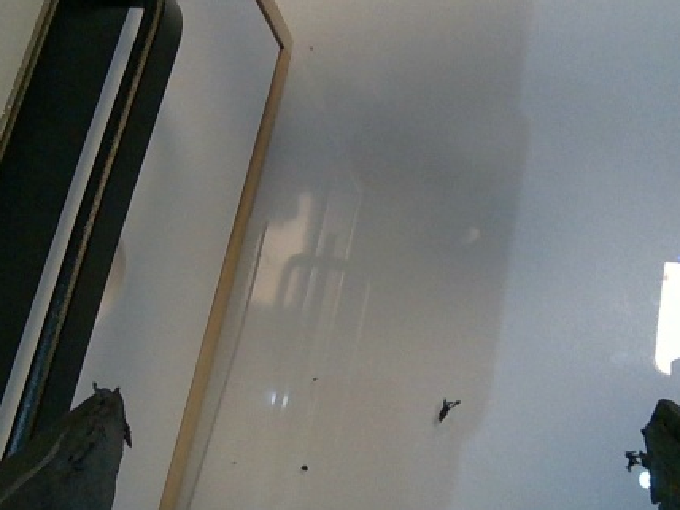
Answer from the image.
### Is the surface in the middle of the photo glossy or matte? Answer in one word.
Glossy

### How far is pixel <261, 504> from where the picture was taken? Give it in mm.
305 mm

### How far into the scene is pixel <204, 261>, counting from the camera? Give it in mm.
311 mm

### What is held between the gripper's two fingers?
Nothing, the gripper is empty.

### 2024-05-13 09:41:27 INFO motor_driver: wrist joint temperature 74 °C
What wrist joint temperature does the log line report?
74 °C

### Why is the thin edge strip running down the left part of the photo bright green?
The strip isn't green; it's a tan, wood-like colour.

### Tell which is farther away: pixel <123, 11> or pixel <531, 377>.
pixel <531, 377>

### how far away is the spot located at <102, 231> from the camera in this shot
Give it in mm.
168 mm

